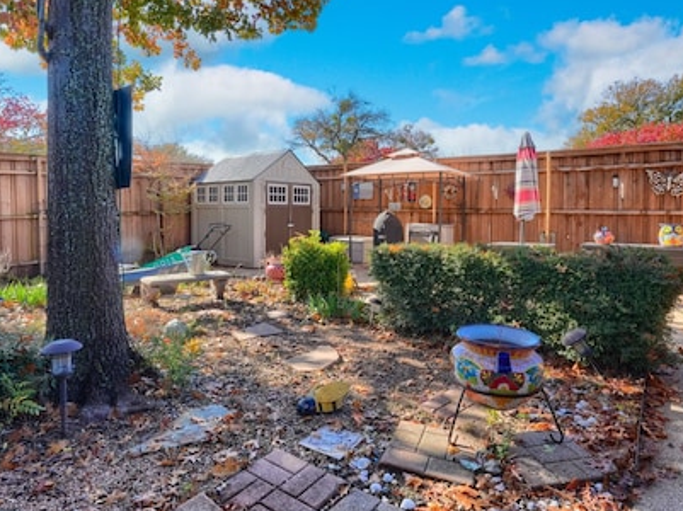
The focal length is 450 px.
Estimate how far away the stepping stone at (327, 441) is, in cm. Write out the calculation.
Endpoints: (303, 438), (356, 448)
True size ≈ 31.5 cm
Size in pixels = √((356 - 303)² + (448 - 438)²) = 54 px
Distance from the camera = focal length × true size / size in pixels = 450 × 31.5 / 54 = 262.5 cm
